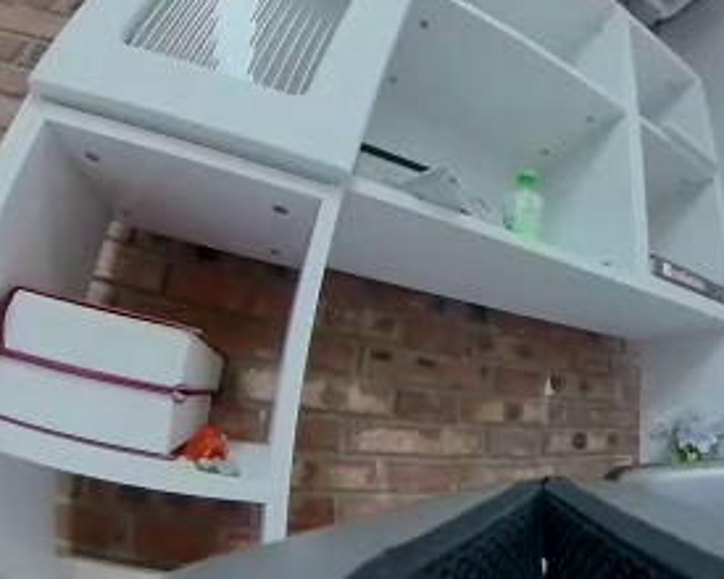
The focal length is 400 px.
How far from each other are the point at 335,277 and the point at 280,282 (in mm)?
85

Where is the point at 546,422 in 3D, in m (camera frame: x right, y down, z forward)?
(0.338, 0.265, 0.688)

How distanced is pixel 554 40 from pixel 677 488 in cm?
94.7

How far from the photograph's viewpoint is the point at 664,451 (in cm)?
50.9

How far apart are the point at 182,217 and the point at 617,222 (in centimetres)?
57.1

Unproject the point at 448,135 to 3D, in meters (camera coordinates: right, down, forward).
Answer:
(0.143, -0.282, 0.693)

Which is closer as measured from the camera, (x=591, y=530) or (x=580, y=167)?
(x=591, y=530)

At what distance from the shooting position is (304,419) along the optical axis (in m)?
0.607

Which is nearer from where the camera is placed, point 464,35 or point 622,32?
point 464,35

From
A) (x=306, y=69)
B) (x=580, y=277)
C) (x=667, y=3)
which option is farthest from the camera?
(x=667, y=3)

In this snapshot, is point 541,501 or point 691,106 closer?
point 541,501

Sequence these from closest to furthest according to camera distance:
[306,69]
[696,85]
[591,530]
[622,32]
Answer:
1. [591,530]
2. [306,69]
3. [622,32]
4. [696,85]

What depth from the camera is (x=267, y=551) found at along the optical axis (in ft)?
0.274

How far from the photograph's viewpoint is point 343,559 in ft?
0.249

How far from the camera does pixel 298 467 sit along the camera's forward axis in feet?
1.934

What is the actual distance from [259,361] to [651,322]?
64.7 cm

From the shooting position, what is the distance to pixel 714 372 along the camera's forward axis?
0.510 m

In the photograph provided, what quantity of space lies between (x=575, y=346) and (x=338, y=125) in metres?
0.659

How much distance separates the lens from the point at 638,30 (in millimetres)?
612

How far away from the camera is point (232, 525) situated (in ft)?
1.814

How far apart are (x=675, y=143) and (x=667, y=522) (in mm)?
755

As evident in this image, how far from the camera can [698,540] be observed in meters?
0.051

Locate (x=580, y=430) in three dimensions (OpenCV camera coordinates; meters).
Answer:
(0.425, 0.300, 0.700)
